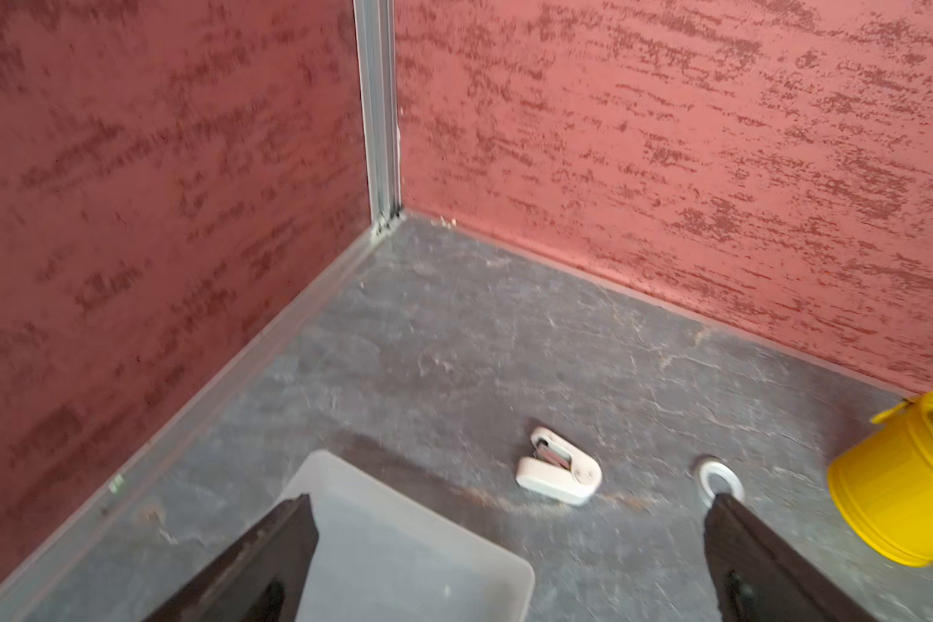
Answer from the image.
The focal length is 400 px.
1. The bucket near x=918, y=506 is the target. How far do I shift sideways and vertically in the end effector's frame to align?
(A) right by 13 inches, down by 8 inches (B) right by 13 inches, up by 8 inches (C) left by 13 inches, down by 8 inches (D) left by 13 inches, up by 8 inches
A
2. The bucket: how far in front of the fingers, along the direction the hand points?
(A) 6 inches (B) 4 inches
A
